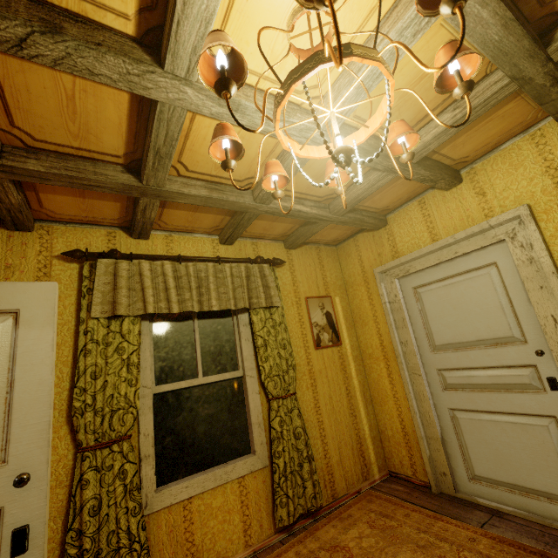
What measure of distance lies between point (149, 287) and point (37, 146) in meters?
1.18

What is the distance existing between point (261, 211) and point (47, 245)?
177 cm

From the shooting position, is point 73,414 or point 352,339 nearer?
point 73,414

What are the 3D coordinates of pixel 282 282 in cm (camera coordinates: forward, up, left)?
(333, -5, -4)

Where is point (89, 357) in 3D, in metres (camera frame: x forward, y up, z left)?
(2.07, -0.58, 1.41)

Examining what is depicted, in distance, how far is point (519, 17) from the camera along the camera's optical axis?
48.9 inches

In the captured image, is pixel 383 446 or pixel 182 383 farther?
pixel 383 446

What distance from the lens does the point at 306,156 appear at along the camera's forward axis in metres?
1.30

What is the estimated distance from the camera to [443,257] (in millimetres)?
2734

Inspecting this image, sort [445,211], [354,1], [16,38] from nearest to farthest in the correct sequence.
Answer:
[16,38] → [354,1] → [445,211]

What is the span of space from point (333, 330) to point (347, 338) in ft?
0.81

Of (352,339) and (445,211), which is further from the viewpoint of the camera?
(352,339)

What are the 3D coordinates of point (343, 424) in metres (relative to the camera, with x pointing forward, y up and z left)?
(3.16, -1.64, -0.74)

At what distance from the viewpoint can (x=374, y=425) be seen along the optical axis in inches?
133

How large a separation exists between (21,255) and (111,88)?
1598 mm

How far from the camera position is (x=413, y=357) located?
3.00 m

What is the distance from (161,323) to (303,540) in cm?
225

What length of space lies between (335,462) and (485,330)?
199 cm

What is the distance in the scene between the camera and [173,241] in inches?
110

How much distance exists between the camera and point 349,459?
3055 mm

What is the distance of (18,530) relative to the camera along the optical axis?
1.16 metres

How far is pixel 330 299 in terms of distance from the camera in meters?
3.63

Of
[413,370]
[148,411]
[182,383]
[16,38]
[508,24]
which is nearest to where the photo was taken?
[16,38]
